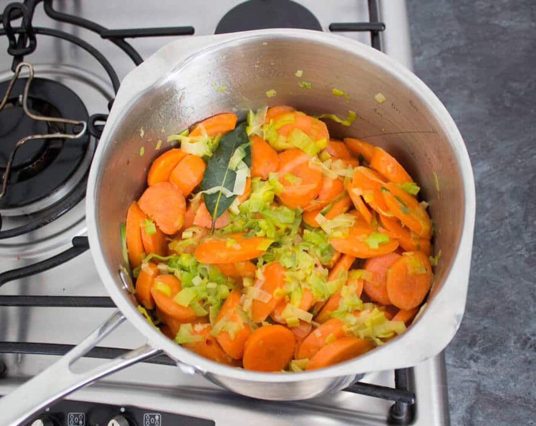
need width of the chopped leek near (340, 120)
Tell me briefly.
My estimate is 0.9 cm.
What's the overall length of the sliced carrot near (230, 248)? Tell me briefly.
I'd guess 4.3 cm.
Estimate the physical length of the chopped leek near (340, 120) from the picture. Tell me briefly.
close to 2.4 cm
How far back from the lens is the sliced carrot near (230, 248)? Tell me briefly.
Maybe 43.8 cm.
